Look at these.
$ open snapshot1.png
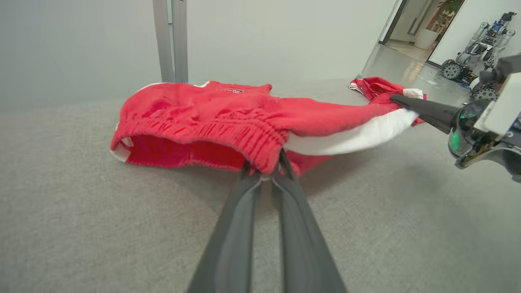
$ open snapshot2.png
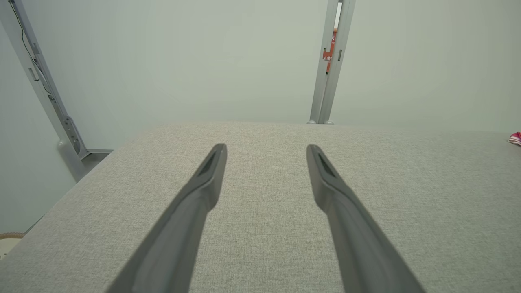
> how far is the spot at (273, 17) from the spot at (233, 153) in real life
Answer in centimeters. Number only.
48.5
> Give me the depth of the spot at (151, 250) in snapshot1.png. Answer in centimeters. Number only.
14.3
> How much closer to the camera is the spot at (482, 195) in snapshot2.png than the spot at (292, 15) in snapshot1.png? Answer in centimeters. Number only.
40.7
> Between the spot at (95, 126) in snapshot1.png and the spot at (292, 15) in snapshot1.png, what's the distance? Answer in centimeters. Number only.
67.5
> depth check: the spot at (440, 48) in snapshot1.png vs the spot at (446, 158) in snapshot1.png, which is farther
spot at (440, 48) in snapshot1.png
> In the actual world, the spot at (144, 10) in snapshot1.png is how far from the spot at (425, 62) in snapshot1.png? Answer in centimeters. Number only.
468.2
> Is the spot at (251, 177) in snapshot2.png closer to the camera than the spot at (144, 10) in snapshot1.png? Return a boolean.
True
